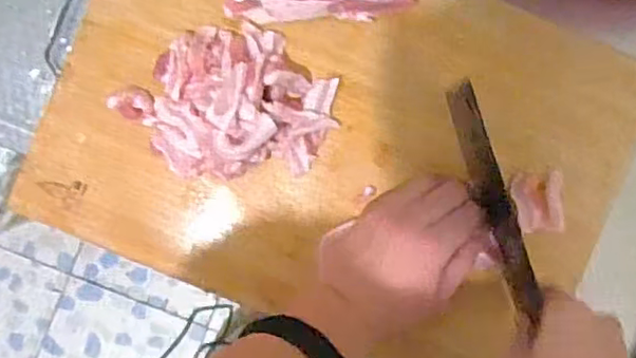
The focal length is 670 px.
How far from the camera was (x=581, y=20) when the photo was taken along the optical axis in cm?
57.5

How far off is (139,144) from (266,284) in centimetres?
15.9

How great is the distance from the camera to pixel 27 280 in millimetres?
1466

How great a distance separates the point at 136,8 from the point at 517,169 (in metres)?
0.352

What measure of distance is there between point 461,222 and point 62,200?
13.17 inches

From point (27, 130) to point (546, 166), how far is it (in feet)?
1.481

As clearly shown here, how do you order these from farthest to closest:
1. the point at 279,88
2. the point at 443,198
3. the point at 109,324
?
the point at 109,324 → the point at 279,88 → the point at 443,198

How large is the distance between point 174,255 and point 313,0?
0.242 metres

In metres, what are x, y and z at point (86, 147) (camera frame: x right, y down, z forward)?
(-0.195, -0.027, 0.580)

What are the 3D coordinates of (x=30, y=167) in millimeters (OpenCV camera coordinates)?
(-245, -10, 590)

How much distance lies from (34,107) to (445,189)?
36.6 centimetres

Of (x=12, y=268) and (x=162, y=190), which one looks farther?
(x=12, y=268)

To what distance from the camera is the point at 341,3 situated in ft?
1.752

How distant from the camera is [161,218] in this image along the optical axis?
0.576 m

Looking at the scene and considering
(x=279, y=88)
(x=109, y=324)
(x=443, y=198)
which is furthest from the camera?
(x=109, y=324)

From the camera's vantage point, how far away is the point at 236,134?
52.4 centimetres

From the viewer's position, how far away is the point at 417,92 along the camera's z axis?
22.17 inches

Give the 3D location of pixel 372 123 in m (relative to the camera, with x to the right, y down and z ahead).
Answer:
(0.047, -0.048, 0.569)

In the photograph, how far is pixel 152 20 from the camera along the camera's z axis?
0.581 m

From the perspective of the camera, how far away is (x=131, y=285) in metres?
1.450

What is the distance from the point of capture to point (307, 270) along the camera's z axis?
1.880ft

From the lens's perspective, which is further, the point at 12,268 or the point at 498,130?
the point at 12,268
